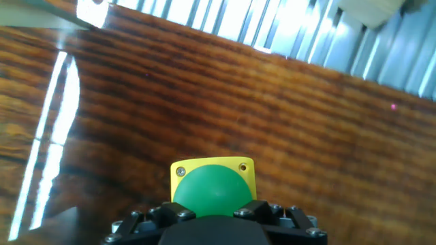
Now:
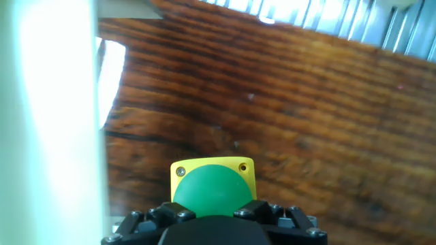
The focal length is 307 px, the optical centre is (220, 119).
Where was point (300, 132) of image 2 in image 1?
hidden
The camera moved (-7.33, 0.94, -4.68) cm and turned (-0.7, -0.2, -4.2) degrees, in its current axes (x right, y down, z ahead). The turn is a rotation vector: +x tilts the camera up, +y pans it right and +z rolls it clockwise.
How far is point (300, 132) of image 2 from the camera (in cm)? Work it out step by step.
Same point in image 1: hidden, so can't triangulate
Depth by eye: about 55.8 cm
